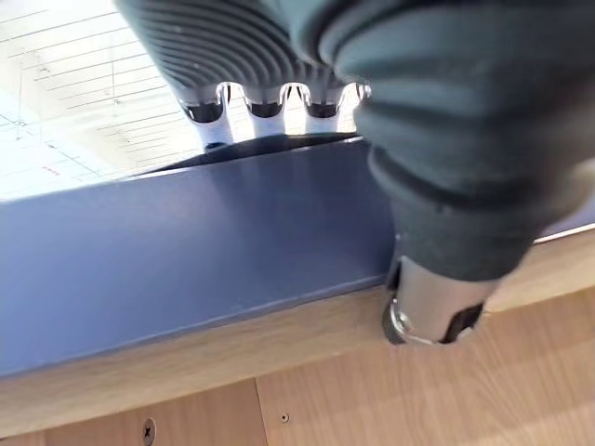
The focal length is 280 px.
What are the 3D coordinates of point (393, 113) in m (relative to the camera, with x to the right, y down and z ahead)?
(0.018, -0.024, 0.058)

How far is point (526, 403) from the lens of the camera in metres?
0.396

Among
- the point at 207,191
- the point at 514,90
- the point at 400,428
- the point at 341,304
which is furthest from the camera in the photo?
the point at 400,428

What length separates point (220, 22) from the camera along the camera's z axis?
0.065 meters

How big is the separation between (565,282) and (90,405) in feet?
0.535

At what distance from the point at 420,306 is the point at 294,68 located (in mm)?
80

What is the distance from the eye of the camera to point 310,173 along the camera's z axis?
0.112 m

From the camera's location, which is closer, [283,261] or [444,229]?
[444,229]

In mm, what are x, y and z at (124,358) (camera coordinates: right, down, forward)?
(-54, 38, 83)

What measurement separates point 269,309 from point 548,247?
9.1 cm

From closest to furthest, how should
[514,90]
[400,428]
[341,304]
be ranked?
[514,90]
[341,304]
[400,428]

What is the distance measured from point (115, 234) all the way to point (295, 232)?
67 millimetres

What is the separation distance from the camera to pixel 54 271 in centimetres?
9.8

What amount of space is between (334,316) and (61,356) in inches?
3.22

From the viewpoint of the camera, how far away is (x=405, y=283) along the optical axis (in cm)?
8.2

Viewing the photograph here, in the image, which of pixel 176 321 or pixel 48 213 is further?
pixel 48 213

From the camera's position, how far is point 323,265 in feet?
0.301

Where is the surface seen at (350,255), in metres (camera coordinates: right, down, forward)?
(0.014, 0.008, 0.093)

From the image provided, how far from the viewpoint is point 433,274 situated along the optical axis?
71 millimetres

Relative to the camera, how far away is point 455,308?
7.6cm

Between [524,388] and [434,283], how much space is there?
476mm

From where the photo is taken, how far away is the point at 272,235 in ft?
0.328

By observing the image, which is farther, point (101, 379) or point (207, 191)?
point (207, 191)
